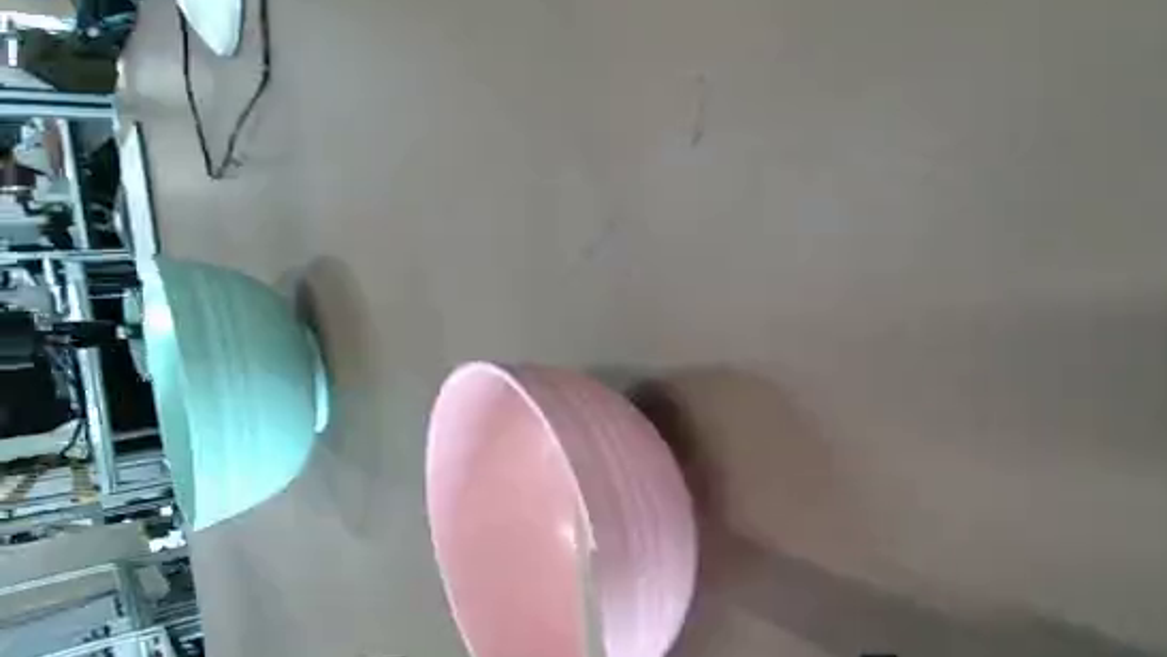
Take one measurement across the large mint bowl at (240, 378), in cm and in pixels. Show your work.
Real size ≈ 16.6 cm
Opposite edges: (218, 267), (261, 502)
Apparent size = √((261 - 218)² + (502 - 267)²) = 239 px
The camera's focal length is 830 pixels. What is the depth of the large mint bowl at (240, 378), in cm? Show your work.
Distance from the camera = focal length · real size / apparent size = 830 · 16.6 / 239 = 57.6 cm
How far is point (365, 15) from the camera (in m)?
0.45
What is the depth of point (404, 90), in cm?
42.1
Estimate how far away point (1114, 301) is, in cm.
15.7
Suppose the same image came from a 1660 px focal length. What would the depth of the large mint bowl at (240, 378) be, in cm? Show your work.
Distance from the camera = focal length · real size / apparent size = 1660 · 16.6 / 239 = 115.3 cm
